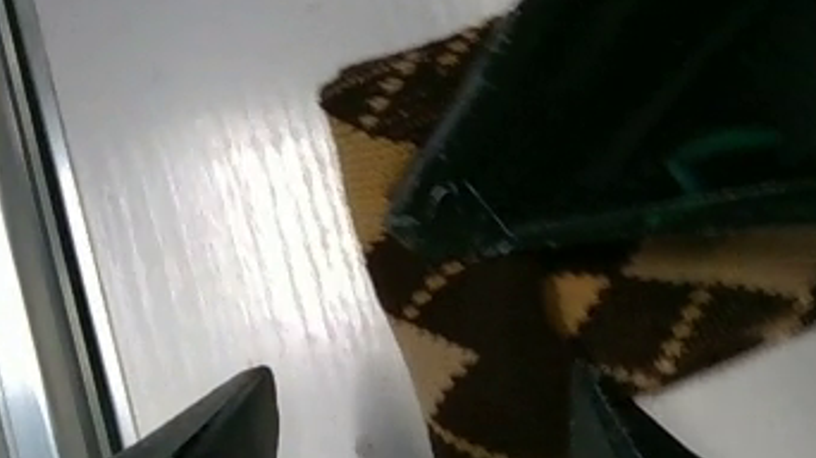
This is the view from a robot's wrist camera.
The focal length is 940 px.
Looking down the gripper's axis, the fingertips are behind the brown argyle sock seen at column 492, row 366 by 0.02 m.
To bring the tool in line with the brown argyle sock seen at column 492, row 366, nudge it right.
